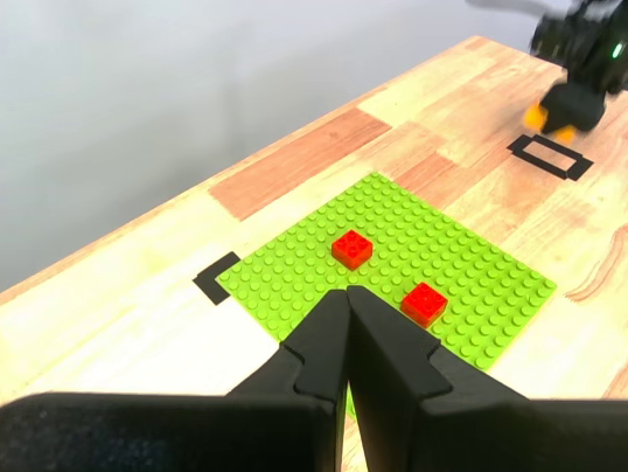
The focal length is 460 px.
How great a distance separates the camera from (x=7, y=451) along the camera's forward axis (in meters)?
0.036

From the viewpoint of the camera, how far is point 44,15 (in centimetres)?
80.9

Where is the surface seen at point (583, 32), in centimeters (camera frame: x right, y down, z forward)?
(30.0, -22.7, 50.8)

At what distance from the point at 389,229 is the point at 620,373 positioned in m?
0.257

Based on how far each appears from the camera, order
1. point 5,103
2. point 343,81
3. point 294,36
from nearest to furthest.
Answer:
point 5,103 → point 294,36 → point 343,81

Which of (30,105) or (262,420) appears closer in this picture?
(262,420)

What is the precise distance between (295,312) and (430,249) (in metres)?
0.168

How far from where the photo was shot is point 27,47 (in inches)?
32.20

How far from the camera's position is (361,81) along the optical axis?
155.3cm

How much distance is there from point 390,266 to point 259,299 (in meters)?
0.144

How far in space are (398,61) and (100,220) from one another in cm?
113.8

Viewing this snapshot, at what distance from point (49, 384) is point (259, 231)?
25.7 cm

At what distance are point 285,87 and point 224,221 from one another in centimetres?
88.8

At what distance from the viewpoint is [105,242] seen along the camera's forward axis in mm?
525

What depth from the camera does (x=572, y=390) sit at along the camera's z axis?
1.341ft

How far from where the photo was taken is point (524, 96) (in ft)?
2.428

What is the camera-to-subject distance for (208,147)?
1.257 m

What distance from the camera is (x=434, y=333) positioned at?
1.459ft

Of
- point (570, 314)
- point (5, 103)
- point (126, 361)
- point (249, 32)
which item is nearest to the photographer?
point (126, 361)

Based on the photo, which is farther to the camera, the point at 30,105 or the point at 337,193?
the point at 30,105

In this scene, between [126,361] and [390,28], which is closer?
[126,361]

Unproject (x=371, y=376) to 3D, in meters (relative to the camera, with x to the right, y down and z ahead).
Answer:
(0.010, 0.024, 0.080)

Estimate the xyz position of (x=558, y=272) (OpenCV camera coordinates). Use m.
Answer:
(0.262, 0.039, 0.497)
